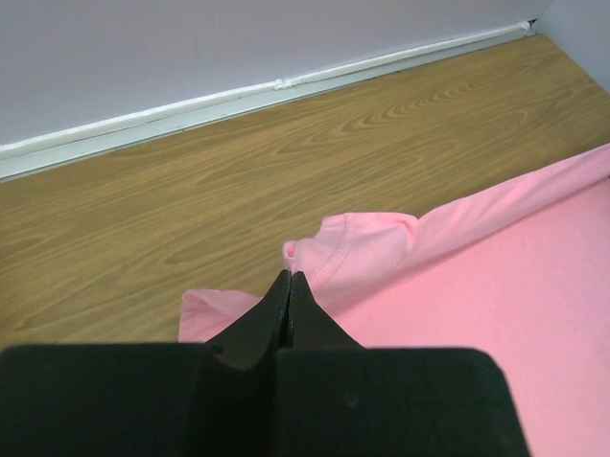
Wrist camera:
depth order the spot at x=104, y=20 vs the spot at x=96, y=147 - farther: the spot at x=96, y=147
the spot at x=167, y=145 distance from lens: 16.1in
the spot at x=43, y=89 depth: 14.0in
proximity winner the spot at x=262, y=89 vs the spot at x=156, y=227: the spot at x=156, y=227
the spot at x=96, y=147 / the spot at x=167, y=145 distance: 2.8in
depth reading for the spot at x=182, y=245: 14.1in
